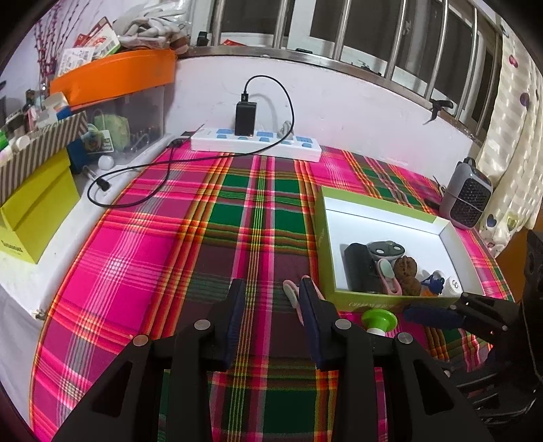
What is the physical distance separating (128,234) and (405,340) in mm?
259

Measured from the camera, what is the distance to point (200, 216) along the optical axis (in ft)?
0.77

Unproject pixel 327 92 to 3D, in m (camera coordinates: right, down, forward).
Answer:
(0.129, -0.316, 0.391)

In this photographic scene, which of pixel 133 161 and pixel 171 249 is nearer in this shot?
pixel 171 249

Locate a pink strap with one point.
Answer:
[292,296]

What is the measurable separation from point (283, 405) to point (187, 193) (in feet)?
0.86

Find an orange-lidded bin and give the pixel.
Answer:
(112, 88)

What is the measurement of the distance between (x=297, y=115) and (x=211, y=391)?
1.678 feet

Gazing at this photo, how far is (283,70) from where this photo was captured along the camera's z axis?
36.1 cm

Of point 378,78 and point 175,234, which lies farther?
point 378,78

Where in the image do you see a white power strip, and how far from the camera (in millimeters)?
(255, 145), 365 millimeters

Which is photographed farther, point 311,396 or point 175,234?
point 175,234

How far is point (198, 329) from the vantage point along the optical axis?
7.2 cm

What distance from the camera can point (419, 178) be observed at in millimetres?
470

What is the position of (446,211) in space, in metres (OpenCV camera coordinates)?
(0.356, -0.039, 0.314)

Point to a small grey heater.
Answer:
[467,197]

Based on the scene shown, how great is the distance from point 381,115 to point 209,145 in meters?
0.42

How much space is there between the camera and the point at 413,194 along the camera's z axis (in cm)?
38.0

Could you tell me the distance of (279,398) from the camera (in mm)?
114

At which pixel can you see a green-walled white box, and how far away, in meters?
(390, 301), 0.155 meters

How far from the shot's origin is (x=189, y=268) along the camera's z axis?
0.607ft

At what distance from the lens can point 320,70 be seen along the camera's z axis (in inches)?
13.98
